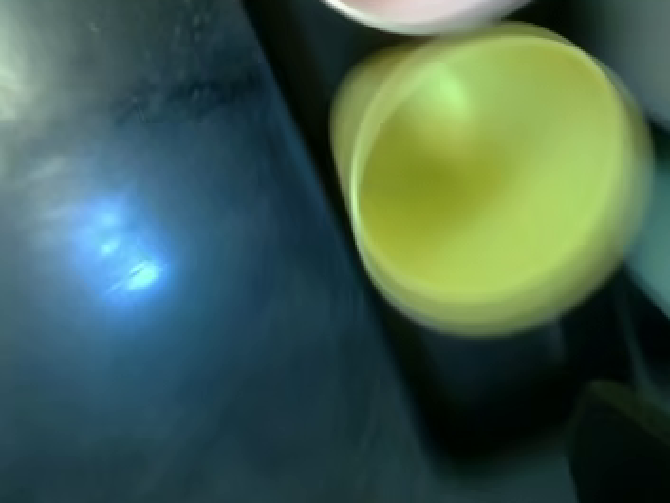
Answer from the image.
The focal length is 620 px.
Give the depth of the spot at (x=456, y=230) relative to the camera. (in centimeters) 20.3 centimeters
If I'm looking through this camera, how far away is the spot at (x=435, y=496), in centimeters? 32.5 centimeters
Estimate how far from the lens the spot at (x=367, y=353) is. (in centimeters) 28.8 centimeters
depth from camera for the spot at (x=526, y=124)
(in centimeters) 19.9 centimeters
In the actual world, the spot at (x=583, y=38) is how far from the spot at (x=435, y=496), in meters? 0.223 meters
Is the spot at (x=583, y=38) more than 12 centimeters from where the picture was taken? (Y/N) Y
